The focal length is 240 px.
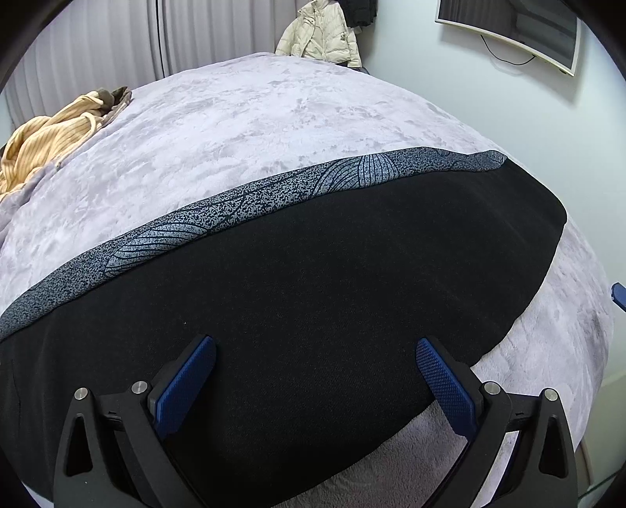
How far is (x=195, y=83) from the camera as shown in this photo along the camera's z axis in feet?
1.74

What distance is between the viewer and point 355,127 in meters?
0.26

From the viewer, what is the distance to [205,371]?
9.3cm

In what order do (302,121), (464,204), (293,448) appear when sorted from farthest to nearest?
(302,121), (464,204), (293,448)

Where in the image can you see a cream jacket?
[321,35]

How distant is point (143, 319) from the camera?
0.364 feet

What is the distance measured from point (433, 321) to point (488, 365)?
0.05 meters

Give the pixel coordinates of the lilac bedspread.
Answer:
(243, 117)

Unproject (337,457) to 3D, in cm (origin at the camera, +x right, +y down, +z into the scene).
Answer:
(1.0, 8.2, 8.0)

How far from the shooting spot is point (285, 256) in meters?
0.13

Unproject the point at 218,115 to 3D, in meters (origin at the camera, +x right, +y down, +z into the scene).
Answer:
(-0.152, -0.238, 0.303)

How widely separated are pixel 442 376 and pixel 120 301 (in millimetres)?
180

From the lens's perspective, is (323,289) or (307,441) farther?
(323,289)

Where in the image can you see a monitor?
[513,27]

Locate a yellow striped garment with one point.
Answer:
(42,144)

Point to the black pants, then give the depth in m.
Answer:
[313, 281], 0.124 m

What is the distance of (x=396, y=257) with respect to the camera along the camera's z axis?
0.425 feet

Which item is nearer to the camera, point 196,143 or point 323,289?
point 323,289

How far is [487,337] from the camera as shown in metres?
0.10

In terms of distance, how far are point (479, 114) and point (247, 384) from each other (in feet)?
4.39

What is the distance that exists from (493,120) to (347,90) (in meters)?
0.93

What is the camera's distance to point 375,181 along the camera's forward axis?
168mm
